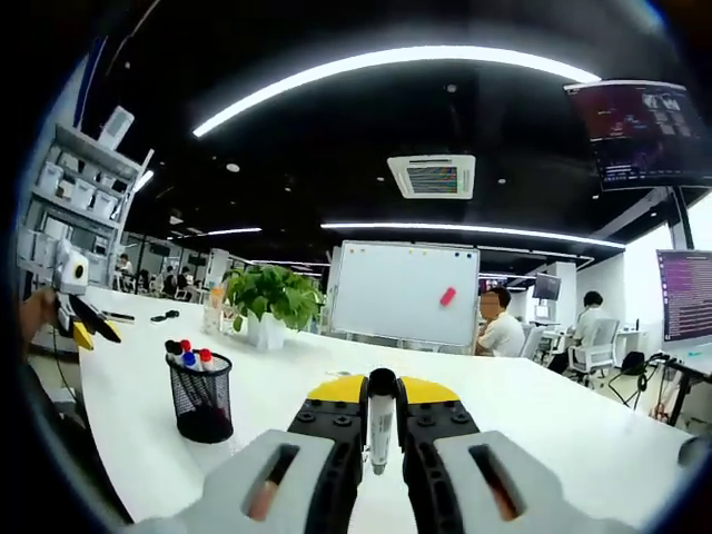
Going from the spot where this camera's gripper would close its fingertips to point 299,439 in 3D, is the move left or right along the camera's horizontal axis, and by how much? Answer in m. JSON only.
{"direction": "left", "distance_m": 0.032}

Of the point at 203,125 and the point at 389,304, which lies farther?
the point at 203,125

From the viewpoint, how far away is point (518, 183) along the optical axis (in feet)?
8.116

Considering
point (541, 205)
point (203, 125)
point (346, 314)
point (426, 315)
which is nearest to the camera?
point (426, 315)

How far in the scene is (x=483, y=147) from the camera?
2064 mm

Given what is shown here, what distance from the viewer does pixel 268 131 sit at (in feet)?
7.200

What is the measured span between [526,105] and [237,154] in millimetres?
3486

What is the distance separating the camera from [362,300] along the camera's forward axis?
1.492 m

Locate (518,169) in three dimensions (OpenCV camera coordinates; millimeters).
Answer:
(1756, -1236, 2238)

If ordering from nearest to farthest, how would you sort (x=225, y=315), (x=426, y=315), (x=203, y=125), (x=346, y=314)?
1. (x=225, y=315)
2. (x=426, y=315)
3. (x=346, y=314)
4. (x=203, y=125)

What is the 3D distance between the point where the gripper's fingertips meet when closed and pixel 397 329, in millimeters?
1325

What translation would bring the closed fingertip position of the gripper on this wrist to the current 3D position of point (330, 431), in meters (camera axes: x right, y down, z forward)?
(-0.024, -0.006, -0.068)

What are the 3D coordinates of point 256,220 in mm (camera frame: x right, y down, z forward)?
(-2597, -1139, 4672)

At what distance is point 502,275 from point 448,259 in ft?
15.424

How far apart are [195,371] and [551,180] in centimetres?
345.6

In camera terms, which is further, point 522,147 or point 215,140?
point 215,140

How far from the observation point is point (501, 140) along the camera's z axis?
74.41 inches

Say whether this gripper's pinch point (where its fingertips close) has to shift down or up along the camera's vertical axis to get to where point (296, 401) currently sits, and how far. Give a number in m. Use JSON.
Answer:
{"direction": "down", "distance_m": 0.181}

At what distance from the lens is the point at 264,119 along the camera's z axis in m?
1.998

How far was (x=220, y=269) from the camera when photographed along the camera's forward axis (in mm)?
4663

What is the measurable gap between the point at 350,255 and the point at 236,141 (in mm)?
2394

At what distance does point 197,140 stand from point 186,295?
12.769ft

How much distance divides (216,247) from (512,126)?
6144 mm

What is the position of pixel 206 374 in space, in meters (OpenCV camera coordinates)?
(-0.173, 0.106, 0.180)

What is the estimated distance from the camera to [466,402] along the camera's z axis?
0.426m

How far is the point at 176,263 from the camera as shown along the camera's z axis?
14.915 ft

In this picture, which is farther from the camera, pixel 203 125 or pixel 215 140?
pixel 215 140
